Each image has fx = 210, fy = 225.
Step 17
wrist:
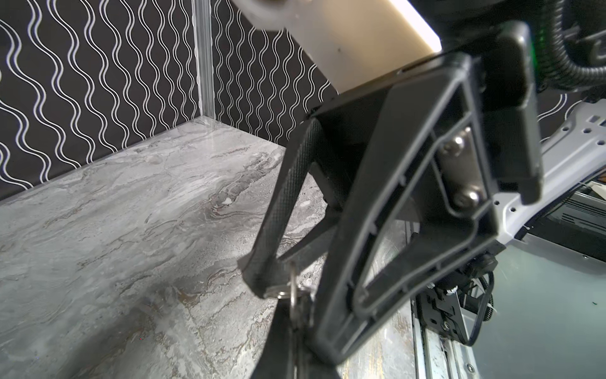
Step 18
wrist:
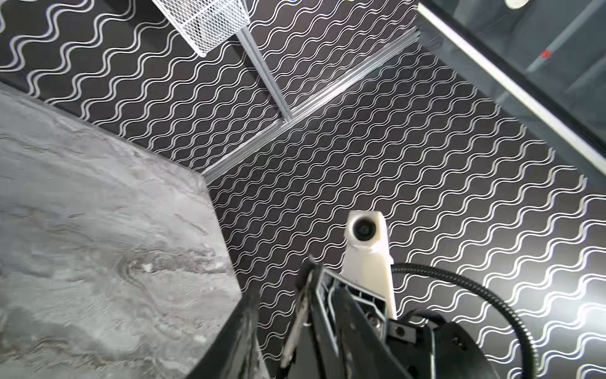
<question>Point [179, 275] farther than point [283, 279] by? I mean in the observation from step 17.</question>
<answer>~9.4 inches</answer>
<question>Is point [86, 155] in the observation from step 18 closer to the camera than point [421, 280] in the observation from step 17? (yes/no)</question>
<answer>no</answer>
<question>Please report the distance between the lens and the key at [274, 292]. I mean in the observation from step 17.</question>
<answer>~3.4 inches</answer>
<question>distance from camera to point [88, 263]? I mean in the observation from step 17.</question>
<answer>~12.6 inches</answer>
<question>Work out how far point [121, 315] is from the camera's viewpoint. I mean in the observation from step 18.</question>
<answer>~13.4 inches</answer>
